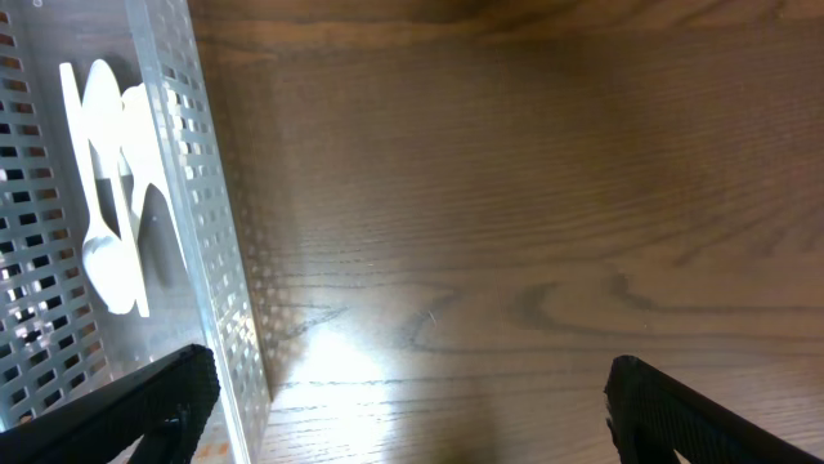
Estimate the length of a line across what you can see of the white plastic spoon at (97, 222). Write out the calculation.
Real span ≈ 16.6 cm
Endpoints: (66, 64), (116, 313)
Span in pixels = √((116 - 66)² + (313 - 64)²) = 254 px
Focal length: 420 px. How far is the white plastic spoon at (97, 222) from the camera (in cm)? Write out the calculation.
Depth = focal length · real span / span in pixels = 420 · 16.6 / 254 = 27.4 cm
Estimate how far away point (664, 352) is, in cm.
34.3
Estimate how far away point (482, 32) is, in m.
0.287
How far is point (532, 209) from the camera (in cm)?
31.2
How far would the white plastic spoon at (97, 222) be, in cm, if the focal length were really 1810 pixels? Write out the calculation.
Depth = focal length · real span / span in pixels = 1810 · 16.6 / 254 = 118.3 cm
